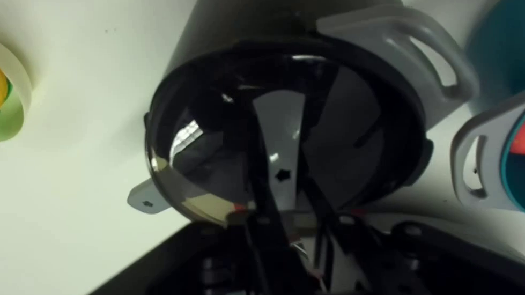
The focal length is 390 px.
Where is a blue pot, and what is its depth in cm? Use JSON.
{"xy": [509, 43], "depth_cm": 17.2}
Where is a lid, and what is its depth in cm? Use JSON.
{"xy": [361, 133], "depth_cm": 15.6}
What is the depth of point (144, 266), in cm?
10.4
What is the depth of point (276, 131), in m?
0.15
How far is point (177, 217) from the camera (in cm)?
35.6
